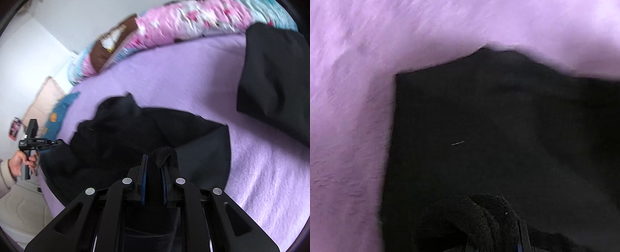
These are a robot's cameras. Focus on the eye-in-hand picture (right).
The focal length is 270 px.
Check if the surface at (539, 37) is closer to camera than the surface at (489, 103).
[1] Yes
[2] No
2
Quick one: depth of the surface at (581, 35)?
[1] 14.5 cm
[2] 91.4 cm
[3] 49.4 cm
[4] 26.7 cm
4
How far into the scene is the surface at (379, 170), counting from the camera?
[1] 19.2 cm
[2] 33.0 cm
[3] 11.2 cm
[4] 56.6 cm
1
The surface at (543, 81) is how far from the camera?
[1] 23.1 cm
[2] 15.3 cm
1
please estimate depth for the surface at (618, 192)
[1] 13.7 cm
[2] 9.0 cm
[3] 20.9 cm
3
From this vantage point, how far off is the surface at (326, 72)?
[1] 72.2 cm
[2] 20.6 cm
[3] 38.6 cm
2
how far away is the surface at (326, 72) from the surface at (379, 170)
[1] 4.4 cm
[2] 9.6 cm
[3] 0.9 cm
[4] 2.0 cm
2
